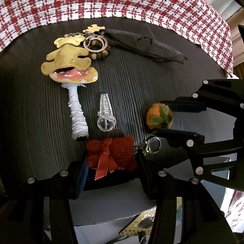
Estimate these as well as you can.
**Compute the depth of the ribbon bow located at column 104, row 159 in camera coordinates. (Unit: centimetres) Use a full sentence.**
From where the picture was taken, the ribbon bow located at column 104, row 159 is about 9.7 centimetres away.

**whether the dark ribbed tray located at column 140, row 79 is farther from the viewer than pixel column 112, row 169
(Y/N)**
Y

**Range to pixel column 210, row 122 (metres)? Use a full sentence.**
From the lens, pixel column 210, row 122 is about 0.181 metres away.

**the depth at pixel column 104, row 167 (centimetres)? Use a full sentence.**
The estimated depth of pixel column 104, row 167 from the camera is 9.3 centimetres.

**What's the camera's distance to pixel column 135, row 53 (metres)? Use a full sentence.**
The estimated depth of pixel column 135, row 53 from the camera is 0.154 metres.

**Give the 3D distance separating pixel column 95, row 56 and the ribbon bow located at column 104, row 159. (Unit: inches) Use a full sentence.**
The 3D distance between pixel column 95, row 56 and the ribbon bow located at column 104, row 159 comes to 4.9 inches.

